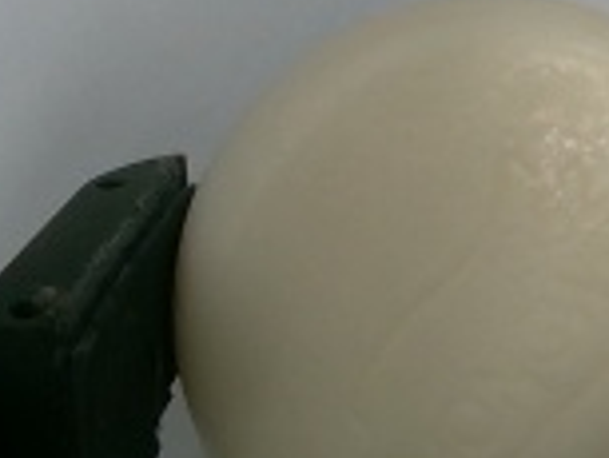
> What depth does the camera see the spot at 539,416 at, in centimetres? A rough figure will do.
About 8 cm
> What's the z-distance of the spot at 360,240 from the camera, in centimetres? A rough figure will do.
About 8 cm
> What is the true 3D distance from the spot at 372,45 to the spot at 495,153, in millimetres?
About 16 mm
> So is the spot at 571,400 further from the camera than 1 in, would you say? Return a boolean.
True
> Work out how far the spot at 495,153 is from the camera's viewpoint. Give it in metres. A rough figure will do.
About 0.08 m
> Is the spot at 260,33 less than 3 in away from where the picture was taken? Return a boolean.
False
